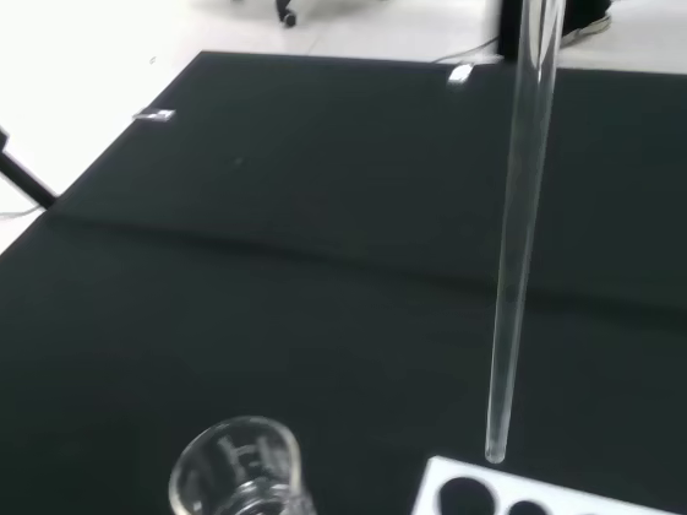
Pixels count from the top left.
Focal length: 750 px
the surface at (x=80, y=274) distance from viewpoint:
68 cm
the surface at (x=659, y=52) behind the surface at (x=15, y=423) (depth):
171 cm
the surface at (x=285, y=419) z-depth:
53 cm
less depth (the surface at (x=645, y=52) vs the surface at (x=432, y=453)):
The surface at (x=432, y=453)
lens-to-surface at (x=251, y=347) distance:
59 cm
